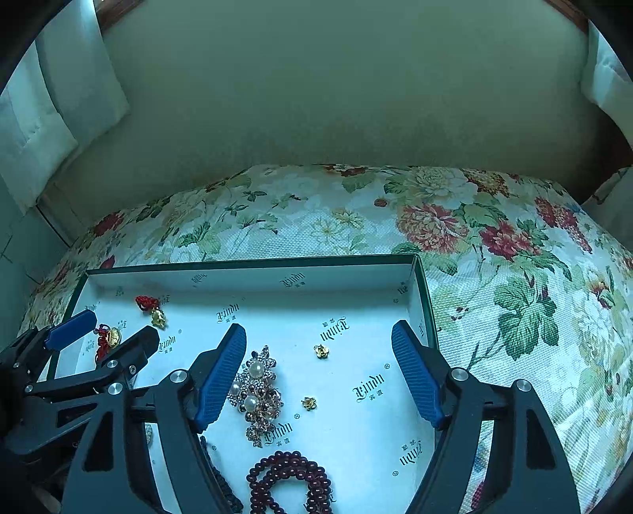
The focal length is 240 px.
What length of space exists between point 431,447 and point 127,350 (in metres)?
0.165

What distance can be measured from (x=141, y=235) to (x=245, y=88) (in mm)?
250

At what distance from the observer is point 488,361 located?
11.7cm

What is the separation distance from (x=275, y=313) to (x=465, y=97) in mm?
374

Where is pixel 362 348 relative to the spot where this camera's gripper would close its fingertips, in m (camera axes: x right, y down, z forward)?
(0.025, 0.013, 0.007)

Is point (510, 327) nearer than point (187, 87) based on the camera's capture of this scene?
Yes

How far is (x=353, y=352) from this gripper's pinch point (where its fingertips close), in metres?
0.025

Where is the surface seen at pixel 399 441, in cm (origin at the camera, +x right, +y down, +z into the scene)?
(4.3, 9.5, 10.0)

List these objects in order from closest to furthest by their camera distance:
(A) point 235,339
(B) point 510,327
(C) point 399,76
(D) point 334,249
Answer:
(A) point 235,339
(B) point 510,327
(D) point 334,249
(C) point 399,76

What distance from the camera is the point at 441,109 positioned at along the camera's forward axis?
0.263 metres

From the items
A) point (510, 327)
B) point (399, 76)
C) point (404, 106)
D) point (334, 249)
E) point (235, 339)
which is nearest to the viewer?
point (235, 339)

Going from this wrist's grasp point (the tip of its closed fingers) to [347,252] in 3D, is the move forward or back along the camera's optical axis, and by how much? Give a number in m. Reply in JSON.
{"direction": "forward", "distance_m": 0.070}

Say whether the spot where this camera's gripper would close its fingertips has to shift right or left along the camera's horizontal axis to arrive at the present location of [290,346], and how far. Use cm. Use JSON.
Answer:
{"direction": "left", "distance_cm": 1.9}

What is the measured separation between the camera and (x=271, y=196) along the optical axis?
0.802 ft

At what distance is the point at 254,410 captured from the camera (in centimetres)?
10.5

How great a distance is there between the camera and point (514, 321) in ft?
0.418

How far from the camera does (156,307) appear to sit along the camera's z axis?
0.563 ft

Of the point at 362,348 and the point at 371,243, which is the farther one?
the point at 371,243

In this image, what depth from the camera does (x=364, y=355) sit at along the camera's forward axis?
0.134 m

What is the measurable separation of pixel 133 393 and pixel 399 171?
0.317 meters

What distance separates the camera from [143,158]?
1.007 ft

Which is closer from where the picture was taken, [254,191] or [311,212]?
[311,212]

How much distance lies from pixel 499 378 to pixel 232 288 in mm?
192

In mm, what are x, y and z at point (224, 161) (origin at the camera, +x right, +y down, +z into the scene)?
(-147, -161, 333)

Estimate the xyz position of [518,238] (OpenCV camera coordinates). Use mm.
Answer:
(207, -27, 187)

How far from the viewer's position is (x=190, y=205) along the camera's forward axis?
11.17 inches

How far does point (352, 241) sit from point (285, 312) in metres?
0.087
